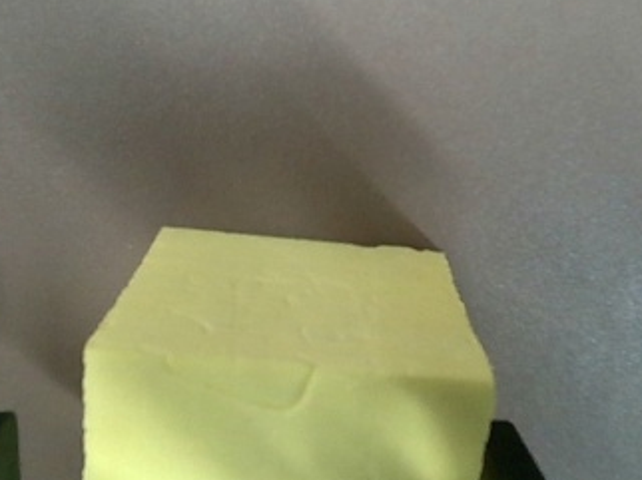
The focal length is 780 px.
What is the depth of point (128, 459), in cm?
12.3
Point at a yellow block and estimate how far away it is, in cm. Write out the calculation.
Location: (292, 389)
Edges: (83, 432), (482, 438)
Span in pixels = √((482 − 83)² + (438 − 432)²) = 399 px
Physical span ≈ 6.3 cm
Depth = focal length × physical span ÷ span in pixels = 780 × 6.3 ÷ 399 = 12.3 cm
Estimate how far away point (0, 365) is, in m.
0.19
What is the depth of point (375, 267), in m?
0.16
